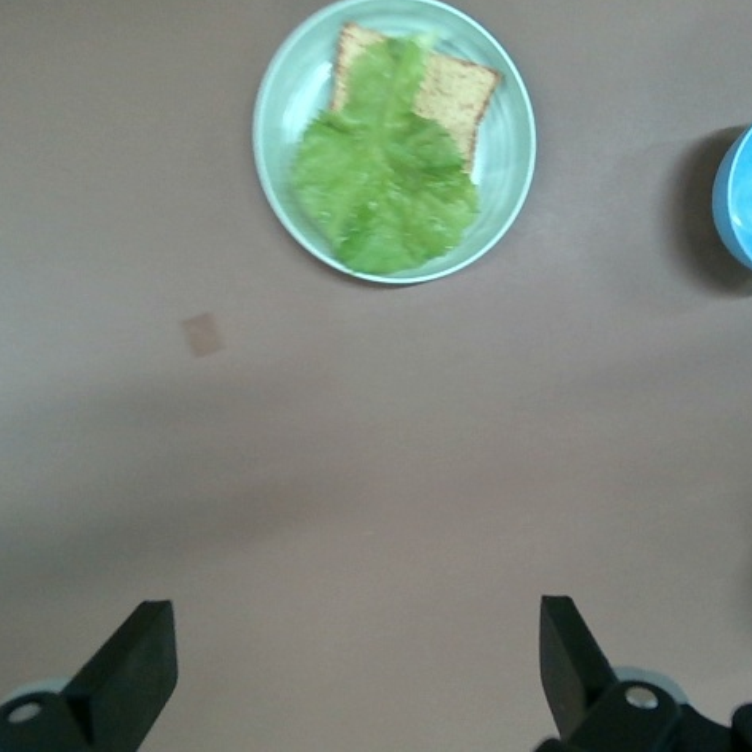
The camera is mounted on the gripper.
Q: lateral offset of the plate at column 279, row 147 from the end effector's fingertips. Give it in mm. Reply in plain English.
My estimate is 75 millimeters left.
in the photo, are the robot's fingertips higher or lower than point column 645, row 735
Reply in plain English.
The robot's fingertips are higher in the photo.
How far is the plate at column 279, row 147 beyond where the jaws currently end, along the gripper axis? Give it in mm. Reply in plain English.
Still 290 millimeters.
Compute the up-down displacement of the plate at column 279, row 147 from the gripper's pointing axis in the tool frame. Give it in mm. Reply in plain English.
Roughly 201 millimeters up.
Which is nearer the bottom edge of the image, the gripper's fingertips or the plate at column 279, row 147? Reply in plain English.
The gripper's fingertips are nearer the bottom of the image than the plate at column 279, row 147.
